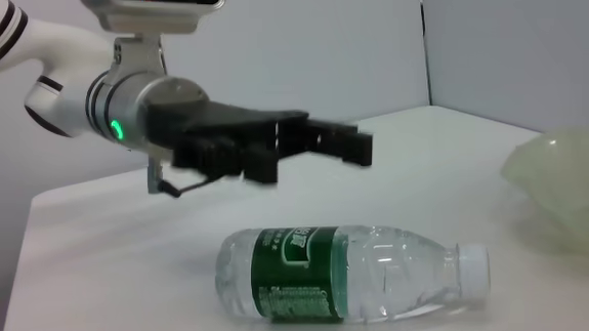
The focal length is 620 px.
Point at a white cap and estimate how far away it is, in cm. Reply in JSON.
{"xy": [474, 258], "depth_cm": 38.8}
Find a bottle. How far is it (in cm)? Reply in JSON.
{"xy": [361, 274], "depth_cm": 38.7}
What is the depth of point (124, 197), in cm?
73.6
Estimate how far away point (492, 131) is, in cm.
80.7
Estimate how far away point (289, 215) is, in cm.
61.1
